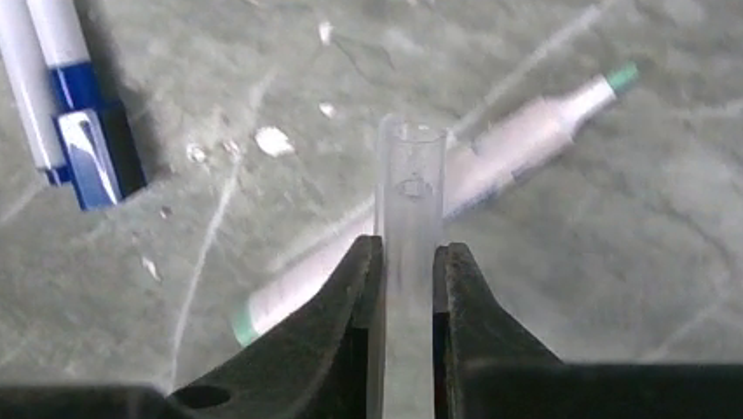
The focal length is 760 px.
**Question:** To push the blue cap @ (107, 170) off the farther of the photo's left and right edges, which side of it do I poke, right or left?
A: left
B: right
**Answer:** A

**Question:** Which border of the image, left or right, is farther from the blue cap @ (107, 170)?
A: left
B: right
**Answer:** B

